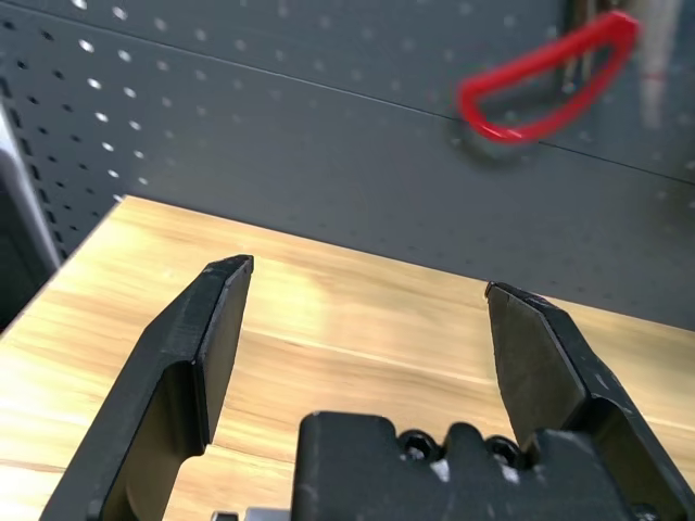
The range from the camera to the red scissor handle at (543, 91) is 10 inches.
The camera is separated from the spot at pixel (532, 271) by 14 inches.
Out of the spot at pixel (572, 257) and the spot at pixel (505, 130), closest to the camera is the spot at pixel (505, 130).
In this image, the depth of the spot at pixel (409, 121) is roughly 11 inches.
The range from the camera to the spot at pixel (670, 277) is 13 inches.
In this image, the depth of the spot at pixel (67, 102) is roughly 11 inches.
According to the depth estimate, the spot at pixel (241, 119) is 11 inches from the camera.
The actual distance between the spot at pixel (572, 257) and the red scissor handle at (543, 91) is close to 6 inches.
